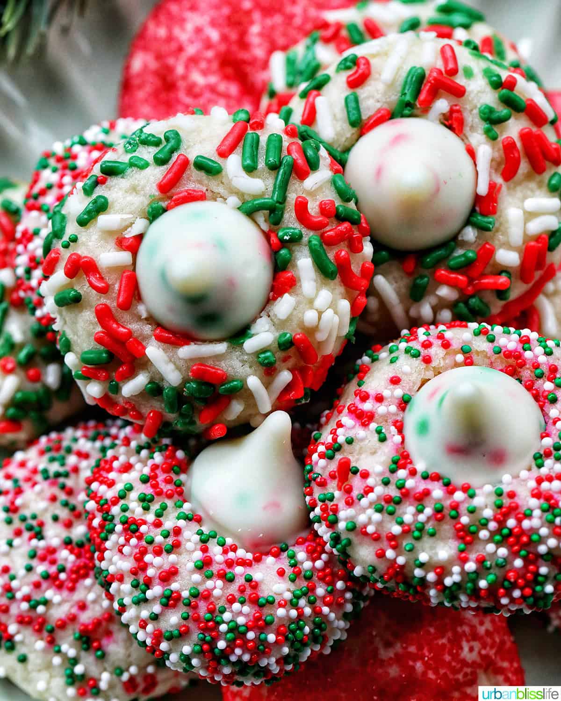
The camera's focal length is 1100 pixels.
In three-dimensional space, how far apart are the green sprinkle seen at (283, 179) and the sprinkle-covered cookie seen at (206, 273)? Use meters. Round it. 0.02m
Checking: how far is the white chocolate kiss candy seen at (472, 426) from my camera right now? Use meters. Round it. 0.16m
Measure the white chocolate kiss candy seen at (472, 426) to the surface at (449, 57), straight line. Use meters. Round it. 0.06m
